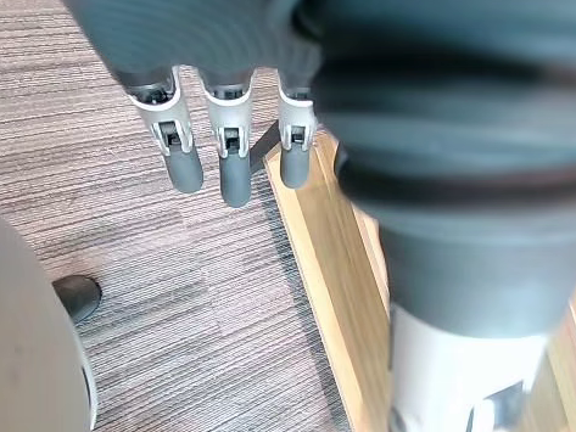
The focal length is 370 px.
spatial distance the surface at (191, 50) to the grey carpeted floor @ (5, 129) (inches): 21.3
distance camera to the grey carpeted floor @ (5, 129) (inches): 18.6
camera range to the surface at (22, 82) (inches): 19.4
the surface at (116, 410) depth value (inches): 18.8
